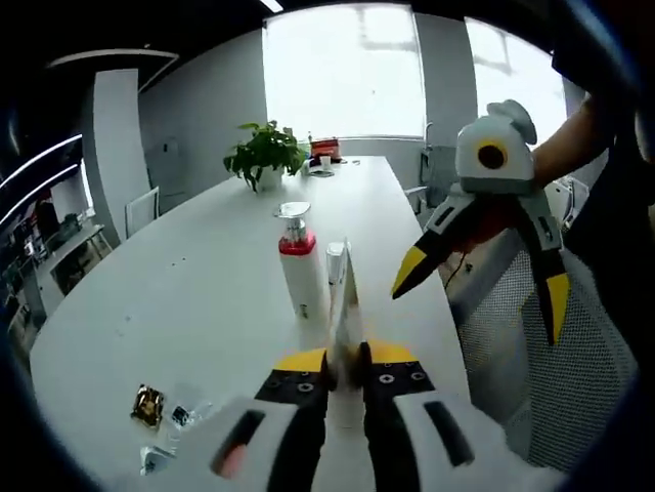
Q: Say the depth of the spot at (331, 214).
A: 24.9 in
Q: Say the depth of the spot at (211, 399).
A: 7.2 in
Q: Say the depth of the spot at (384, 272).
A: 15.0 in
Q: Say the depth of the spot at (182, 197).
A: 107.4 in
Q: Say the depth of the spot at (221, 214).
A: 29.3 in
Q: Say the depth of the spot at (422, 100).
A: 71.7 in
